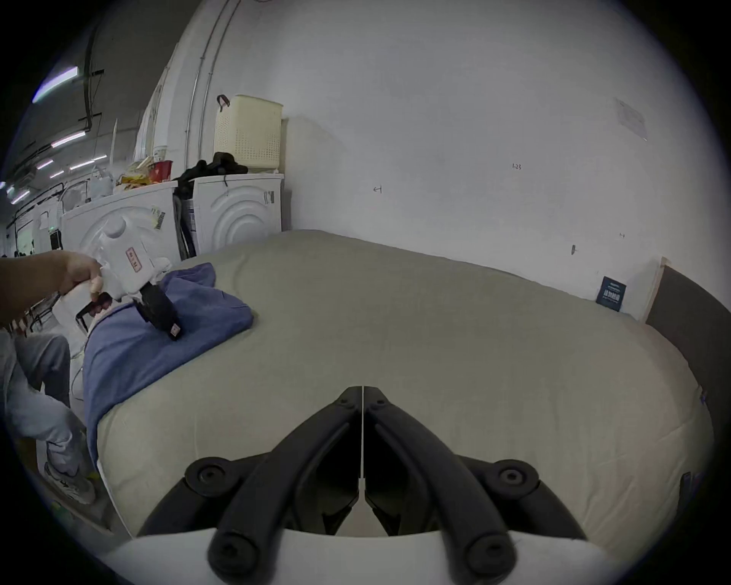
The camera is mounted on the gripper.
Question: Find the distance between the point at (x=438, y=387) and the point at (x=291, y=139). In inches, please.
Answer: It's about 60.6 inches.

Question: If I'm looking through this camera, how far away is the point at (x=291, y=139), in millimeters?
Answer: Close to 1130 millimeters.

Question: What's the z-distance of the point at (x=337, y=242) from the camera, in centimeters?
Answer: Depth: 96.3 centimeters.

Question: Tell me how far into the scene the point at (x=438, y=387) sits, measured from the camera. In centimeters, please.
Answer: Depth: 25.9 centimeters.

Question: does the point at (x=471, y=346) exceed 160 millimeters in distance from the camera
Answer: yes

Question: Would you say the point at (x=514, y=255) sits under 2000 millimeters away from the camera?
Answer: yes

